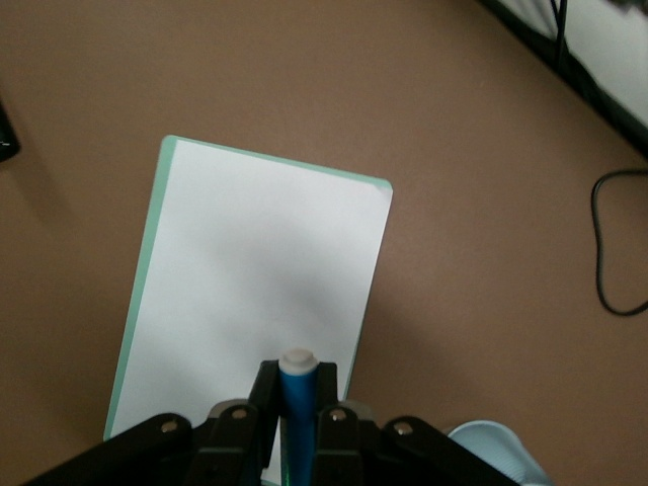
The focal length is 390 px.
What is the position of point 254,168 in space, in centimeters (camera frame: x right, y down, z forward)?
(-6.7, -7.1, 36.7)

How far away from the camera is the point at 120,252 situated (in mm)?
375

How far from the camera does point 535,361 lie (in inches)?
14.21

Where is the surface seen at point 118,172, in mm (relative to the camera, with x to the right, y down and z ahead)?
(-199, -69, 374)

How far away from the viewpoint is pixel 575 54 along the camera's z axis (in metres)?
0.357

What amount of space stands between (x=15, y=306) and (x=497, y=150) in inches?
19.11

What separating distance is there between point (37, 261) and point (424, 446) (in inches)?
16.34

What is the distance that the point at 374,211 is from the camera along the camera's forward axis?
0.363 meters

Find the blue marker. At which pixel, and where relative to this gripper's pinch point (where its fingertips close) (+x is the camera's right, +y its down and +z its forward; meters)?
(296, 399), offset (0.000, -0.004, -0.024)

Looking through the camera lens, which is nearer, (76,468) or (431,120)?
(76,468)

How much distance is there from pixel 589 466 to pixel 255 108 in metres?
0.456

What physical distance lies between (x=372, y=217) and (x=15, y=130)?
0.354 metres

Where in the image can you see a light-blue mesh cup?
(498, 451)

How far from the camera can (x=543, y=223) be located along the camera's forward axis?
35.8 cm

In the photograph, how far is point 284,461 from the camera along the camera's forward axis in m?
0.152

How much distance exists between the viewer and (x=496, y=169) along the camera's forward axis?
1.177 feet

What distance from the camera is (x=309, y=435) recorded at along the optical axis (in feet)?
0.471

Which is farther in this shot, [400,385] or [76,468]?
[400,385]
